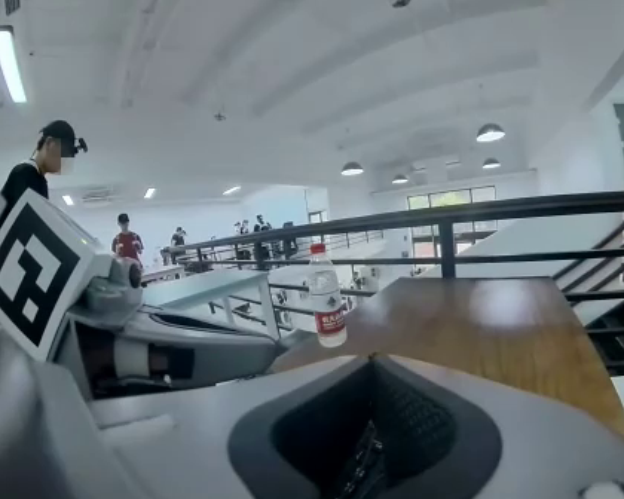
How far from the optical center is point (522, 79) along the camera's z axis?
2211 millimetres

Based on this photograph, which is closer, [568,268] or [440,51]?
[568,268]

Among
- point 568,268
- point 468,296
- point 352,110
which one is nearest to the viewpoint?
point 468,296

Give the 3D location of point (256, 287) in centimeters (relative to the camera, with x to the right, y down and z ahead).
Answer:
(-37.6, 25.0, 153.3)

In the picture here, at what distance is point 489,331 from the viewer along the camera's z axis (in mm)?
352

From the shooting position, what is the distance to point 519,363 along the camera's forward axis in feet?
0.784

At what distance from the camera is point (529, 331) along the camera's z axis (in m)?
0.295

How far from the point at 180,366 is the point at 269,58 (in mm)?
4226

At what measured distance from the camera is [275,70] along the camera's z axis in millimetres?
3274

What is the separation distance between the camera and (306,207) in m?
6.763

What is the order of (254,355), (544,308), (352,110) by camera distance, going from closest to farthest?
(254,355), (544,308), (352,110)

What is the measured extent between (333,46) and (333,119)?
1.935 m

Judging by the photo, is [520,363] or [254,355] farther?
[520,363]

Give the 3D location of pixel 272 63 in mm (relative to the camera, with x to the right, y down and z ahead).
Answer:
(-797, -2949, 3106)

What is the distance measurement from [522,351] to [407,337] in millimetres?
235

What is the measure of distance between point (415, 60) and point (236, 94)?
124.57 inches

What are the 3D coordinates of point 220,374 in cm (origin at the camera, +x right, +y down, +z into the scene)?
(-6.2, 7.9, 13.7)

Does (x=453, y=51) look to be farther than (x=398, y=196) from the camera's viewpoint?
No

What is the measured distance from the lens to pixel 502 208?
2.093 ft

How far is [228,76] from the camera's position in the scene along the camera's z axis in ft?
10.759

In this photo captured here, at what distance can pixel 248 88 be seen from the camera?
3655mm

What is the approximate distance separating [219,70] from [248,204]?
4.247 meters

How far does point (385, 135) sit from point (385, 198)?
1905 mm
